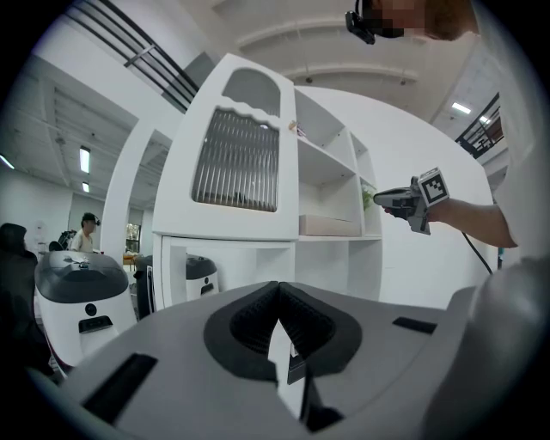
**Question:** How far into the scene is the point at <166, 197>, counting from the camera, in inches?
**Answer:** 7.1 inches

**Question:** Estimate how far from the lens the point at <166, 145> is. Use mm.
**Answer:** 1250 millimetres

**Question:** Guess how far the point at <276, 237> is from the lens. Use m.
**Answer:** 0.280 metres

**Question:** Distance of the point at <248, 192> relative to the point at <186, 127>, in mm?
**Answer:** 193 millimetres

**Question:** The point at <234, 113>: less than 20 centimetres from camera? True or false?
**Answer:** false

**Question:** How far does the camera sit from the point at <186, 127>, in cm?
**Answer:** 20.1 centimetres

